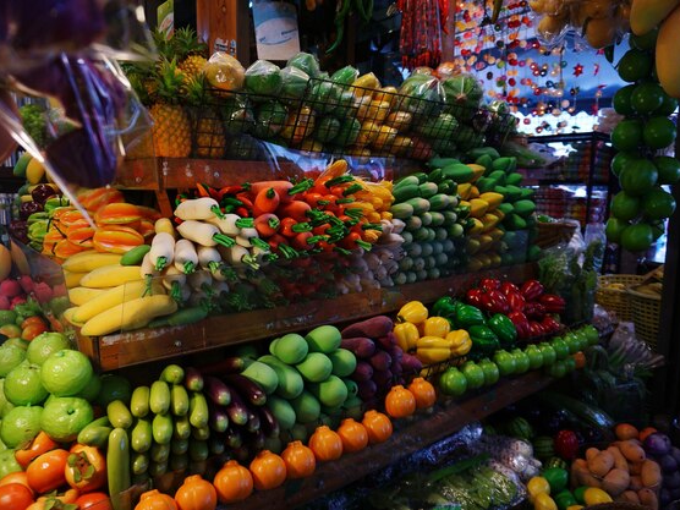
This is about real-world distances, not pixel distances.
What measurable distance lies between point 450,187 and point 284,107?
0.81 metres

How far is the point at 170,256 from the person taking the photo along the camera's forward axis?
4.78ft

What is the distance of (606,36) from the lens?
1.82m

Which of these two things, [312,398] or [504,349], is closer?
[312,398]

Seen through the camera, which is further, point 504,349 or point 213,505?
point 504,349

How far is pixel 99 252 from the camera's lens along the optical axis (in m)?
1.61

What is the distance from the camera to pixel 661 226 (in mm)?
2037

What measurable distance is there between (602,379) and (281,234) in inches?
79.3

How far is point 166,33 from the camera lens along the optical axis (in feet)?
6.45

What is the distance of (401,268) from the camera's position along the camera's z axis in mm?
2060

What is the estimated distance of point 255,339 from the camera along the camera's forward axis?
1.63 m

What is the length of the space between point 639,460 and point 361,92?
1961 mm

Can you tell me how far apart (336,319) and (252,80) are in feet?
2.78

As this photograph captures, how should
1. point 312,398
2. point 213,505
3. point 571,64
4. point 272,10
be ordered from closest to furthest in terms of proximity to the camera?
point 213,505 < point 312,398 < point 272,10 < point 571,64

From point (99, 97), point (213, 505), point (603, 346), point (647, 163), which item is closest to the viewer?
point (99, 97)

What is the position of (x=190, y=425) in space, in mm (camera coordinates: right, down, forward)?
(-382, 434, 1345)

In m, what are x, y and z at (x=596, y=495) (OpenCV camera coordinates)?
(1.03, 0.97, 2.07)

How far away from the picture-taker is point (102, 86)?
400mm

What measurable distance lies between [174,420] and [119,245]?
1.84 feet

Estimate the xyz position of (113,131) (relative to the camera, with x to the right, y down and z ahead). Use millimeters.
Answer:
(-174, -95, 407)

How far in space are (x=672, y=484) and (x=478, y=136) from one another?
1.86 meters

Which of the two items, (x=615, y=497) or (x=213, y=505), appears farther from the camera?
(x=615, y=497)

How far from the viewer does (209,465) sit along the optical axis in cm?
141
